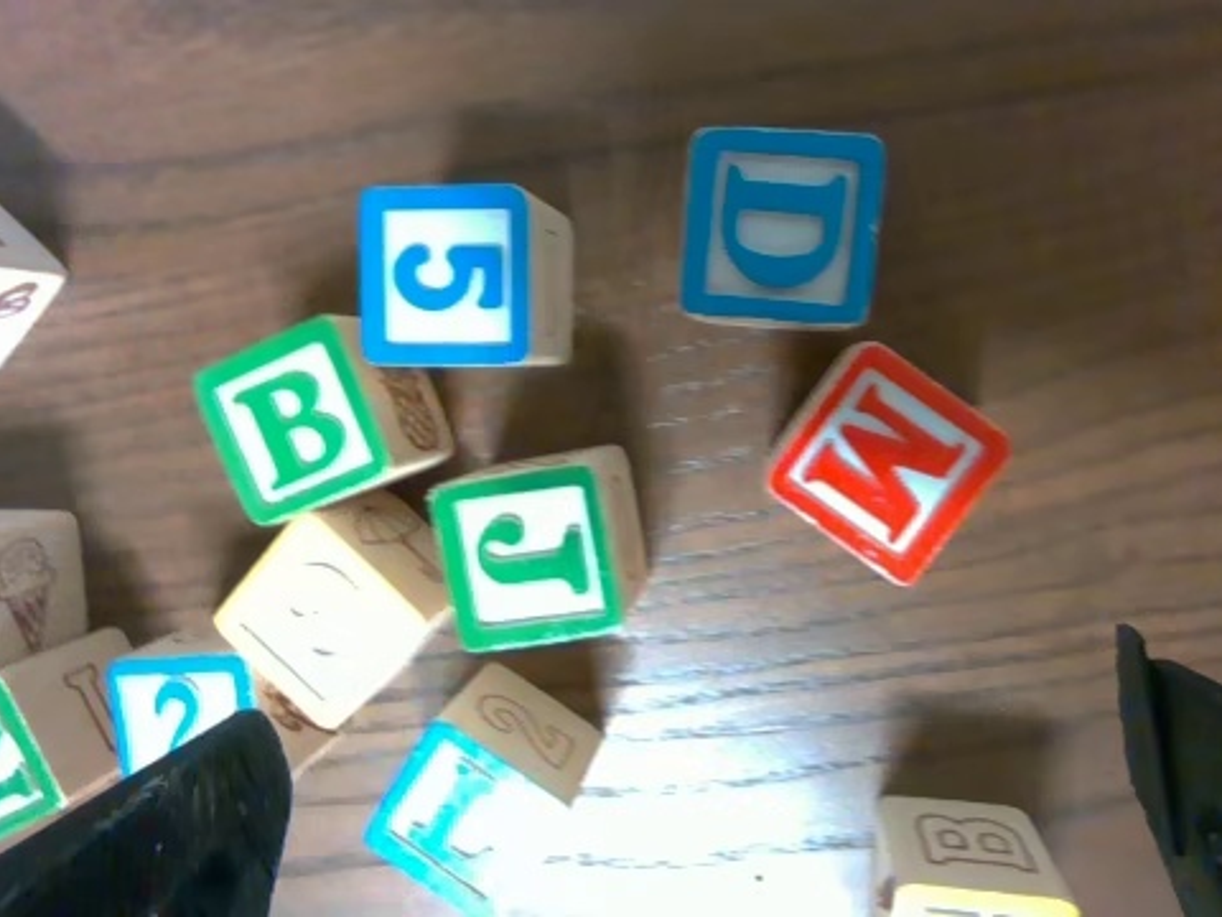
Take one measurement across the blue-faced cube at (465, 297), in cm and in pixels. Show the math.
Real size ~ 3.0 cm
Edge pixels: (465, 187), (465, 365)
Size in the image = 365 - 187 = 178 px
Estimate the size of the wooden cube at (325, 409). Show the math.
Real size ~ 3.9 cm
Edge pixels: (219, 450), (421, 373)
Size in the image = sqrt((421 - 219)**2 + (450 - 373)**2) = 216 px
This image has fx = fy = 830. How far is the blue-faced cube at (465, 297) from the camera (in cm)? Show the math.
Depth = focal length * real size / size in the image = 830 * 3.0 / 178 = 14.0 cm
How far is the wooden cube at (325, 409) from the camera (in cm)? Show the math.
Depth = focal length * real size / size in the image = 830 * 3.9 / 216 = 15.0 cm
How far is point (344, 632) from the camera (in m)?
0.15
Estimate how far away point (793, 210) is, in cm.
13.2
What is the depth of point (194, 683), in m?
0.15
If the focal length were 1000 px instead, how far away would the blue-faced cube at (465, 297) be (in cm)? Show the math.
Depth = focal length * real size / size in the image = 1000 * 3.0 / 178 = 16.9 cm
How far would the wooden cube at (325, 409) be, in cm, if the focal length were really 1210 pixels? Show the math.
Depth = focal length * real size / size in the image = 1210 * 3.9 / 216 = 21.8 cm
